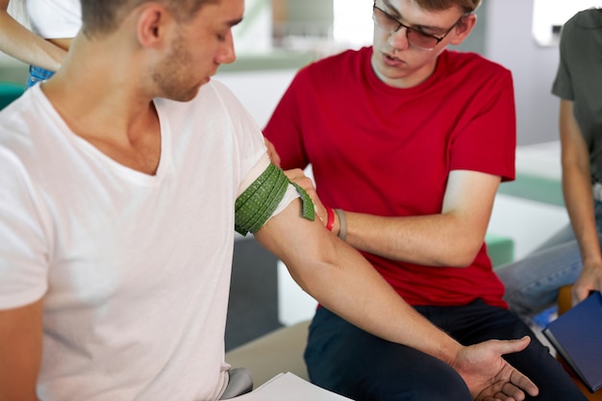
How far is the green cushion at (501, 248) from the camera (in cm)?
279.3
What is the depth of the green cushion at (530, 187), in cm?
313.9
